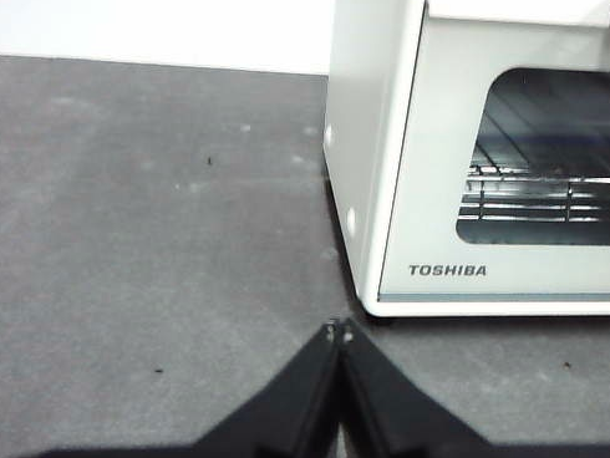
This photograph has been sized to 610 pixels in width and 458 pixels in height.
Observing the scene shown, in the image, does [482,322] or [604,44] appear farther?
[482,322]

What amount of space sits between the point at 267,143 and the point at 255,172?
0.203 ft

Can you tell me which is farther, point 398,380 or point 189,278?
point 189,278

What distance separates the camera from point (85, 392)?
0.885 ft

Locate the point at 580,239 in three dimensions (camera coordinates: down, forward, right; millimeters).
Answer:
(5, 277, 138)

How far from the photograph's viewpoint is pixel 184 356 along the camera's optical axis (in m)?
0.29

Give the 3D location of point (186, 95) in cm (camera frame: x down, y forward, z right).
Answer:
(-14.5, 62.1, -12.8)

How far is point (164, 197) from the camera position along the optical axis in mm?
429

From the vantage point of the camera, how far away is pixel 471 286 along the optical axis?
0.941 feet

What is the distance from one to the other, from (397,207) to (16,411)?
0.631 ft

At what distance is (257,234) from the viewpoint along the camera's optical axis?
393 mm

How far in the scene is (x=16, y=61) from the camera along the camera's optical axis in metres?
0.67

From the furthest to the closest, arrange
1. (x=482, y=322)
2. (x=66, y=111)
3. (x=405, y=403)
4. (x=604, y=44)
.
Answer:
1. (x=66, y=111)
2. (x=482, y=322)
3. (x=604, y=44)
4. (x=405, y=403)

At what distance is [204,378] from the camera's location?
0.28 metres

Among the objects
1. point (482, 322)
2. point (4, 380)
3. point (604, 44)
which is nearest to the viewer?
point (604, 44)

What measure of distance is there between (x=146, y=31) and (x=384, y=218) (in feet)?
1.74

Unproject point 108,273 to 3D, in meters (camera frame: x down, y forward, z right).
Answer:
(0.026, 0.346, -0.116)

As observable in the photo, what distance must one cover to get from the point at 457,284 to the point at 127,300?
18.2 cm

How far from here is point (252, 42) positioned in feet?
2.30

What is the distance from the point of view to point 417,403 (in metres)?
0.09

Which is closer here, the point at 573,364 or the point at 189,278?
the point at 573,364

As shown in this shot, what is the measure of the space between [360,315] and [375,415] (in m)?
0.24

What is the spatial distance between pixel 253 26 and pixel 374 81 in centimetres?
47.1
